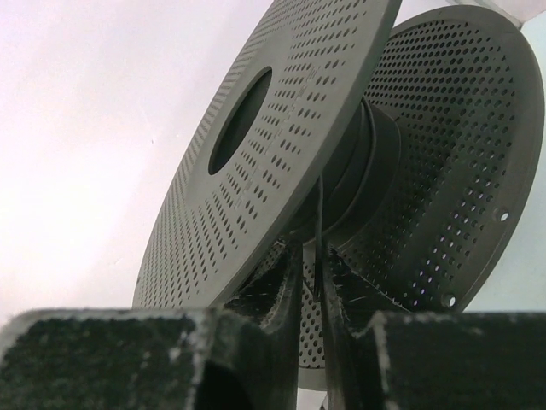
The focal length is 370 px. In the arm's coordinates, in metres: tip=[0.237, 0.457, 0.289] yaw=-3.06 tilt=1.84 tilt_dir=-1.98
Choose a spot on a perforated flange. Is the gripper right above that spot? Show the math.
Perforated flange: at (455, 85)
Going straight down, the gripper lands: right of the image
Offset right in the image ≈ 0.084 m (measured in the arm's xy plane; from this camera angle, the point appears left of the landing spot)
Offset up in the image ≈ 0.017 m
Image right, in the arm's axes = (cos(yaw), sin(yaw)) = (cos(-3.06), sin(-3.06)) = (-0.997, -0.082)
Image up, in the arm's axes = (-sin(yaw), cos(yaw)) = (0.082, -0.997)
Move = offset right × image right + offset up × image up = 0.084 × (-0.997, -0.082) + 0.017 × (0.082, -0.997) = (-0.082, -0.024) m
Target = tip + move = (0.237, 0.457) + (-0.082, -0.024) = (0.155, 0.433) m
Length of the move = √((-0.082)² + (-0.024)²) = 0.085 m
Lined up (within 0.02 m)? 0.085 ≥ 0.02, so no
